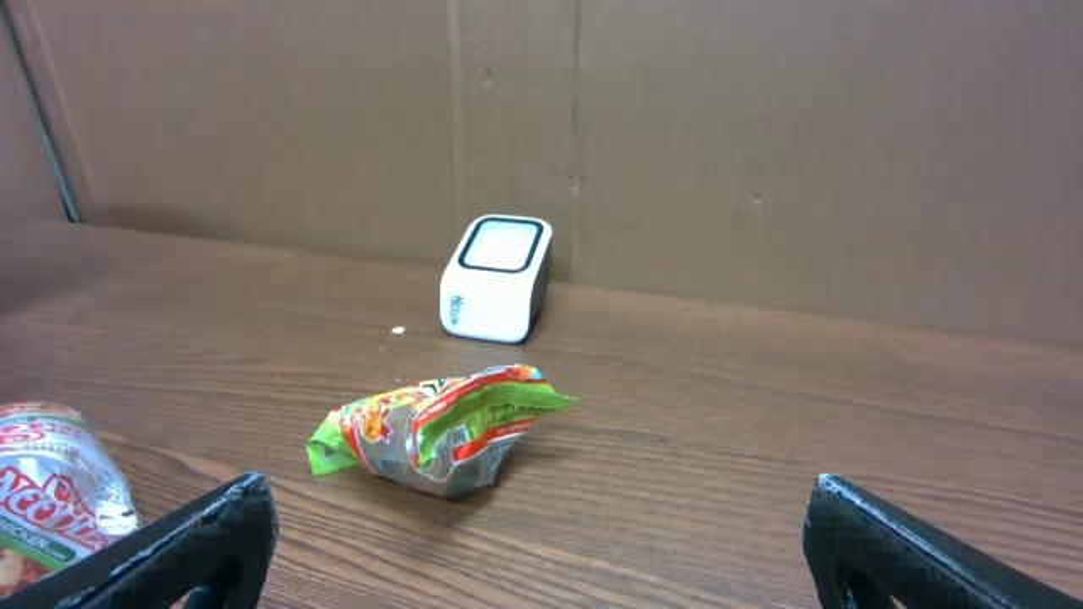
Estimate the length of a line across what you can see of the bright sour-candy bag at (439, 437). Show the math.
Actual size ≈ 15.3 cm
Edge pixels: (310, 464), (536, 418)
Size in the image = √((536 - 310)² + (464 - 418)²) = 231 px
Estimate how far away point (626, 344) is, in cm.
52.0
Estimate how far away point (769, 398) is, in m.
0.44
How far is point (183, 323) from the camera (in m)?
0.55
